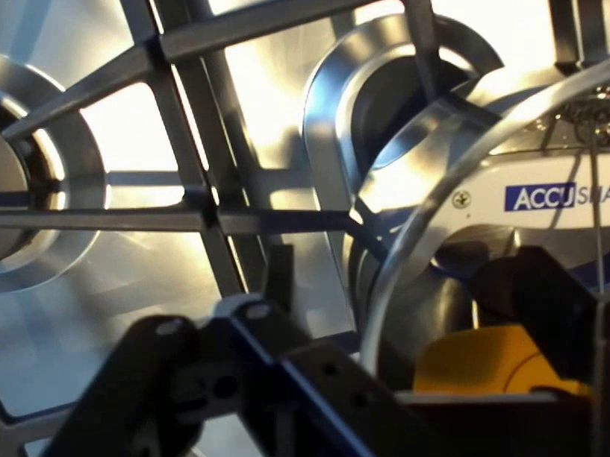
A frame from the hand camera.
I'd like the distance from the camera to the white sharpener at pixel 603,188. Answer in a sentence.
From where the picture was taken, the white sharpener at pixel 603,188 is about 22.8 cm away.
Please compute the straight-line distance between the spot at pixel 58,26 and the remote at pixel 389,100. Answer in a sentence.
The camera can't see the remote from here.
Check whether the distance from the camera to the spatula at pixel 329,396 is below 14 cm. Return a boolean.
I'd need a view that shows the spatula, and this one doesn't.
